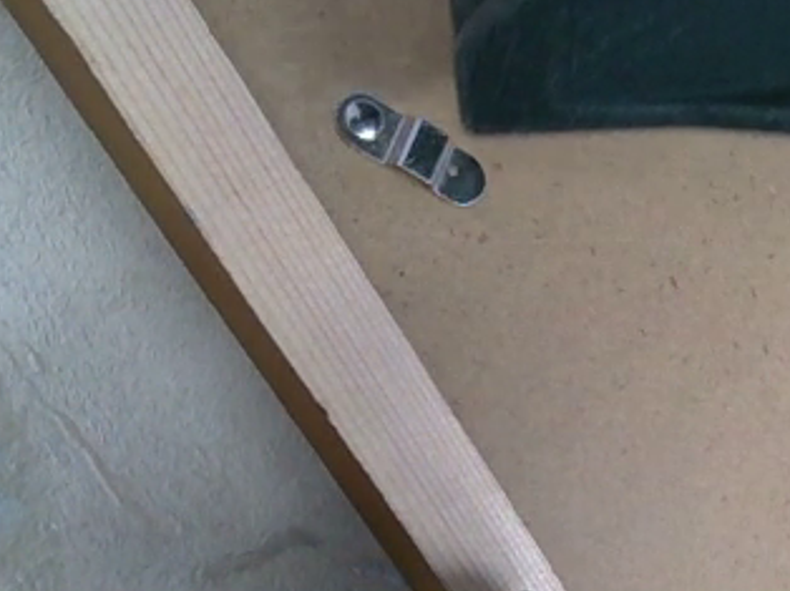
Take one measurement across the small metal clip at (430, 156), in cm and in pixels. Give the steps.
Physical span ≈ 2.3 cm
Edges: (341, 106), (485, 188)
Span in pixels = √((485 - 341)² + (188 - 106)²) = 166 px
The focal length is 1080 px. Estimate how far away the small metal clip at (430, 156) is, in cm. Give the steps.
Distance from the camera = focal length × physical span / span in pixels = 1080 × 2.3 / 166 = 15.0 cm
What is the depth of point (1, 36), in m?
0.134
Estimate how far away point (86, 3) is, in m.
0.122
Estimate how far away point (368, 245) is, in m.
0.148
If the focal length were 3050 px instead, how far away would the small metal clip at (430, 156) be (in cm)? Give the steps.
Distance from the camera = focal length × physical span / span in pixels = 3050 × 2.3 / 166 = 42.3 cm
